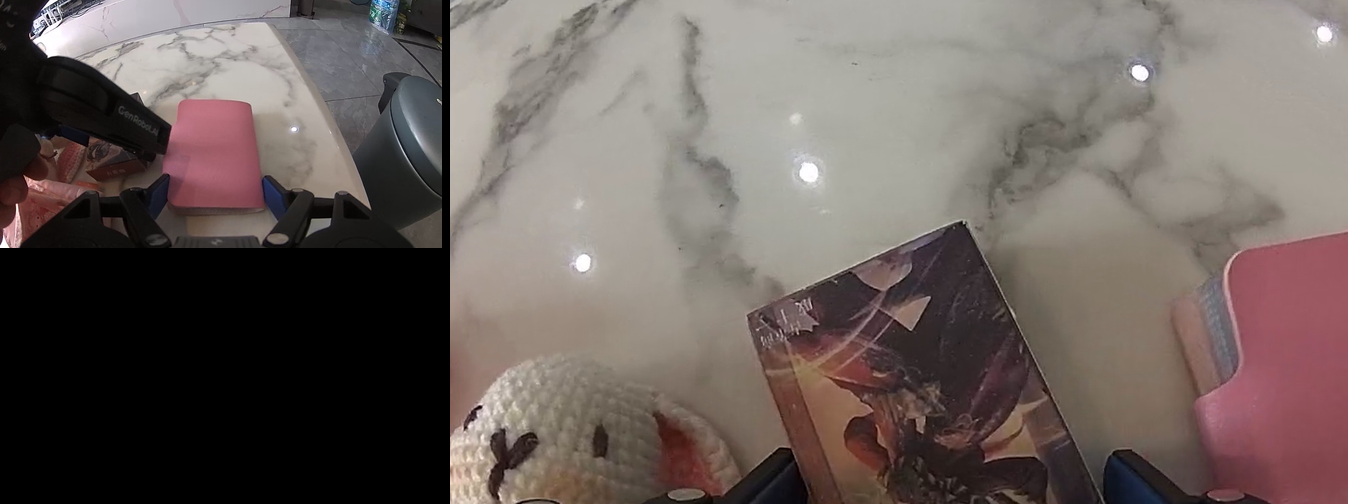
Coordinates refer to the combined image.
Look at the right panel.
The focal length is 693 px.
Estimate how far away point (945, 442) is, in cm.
13.7
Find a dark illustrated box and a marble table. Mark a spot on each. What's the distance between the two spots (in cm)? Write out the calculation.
Dark illustrated box: at (935, 425), depth ~ 13.8 cm
Marble table: at (865, 55), depth ~ 20.5 cm
Difference in the image plane ~ 10.5 cm
Depth difference = 20.5 - 13.8 = 6.7 cm
Total distance = sqrt(difference in the image plane**2 + depth difference**2) = sqrt(10.5**2 + 6.7**2) = 12.5 cm
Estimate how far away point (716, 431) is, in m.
0.17
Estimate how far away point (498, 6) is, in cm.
22.9
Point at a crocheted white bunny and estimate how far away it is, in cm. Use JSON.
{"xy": [579, 434], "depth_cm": 13.0}
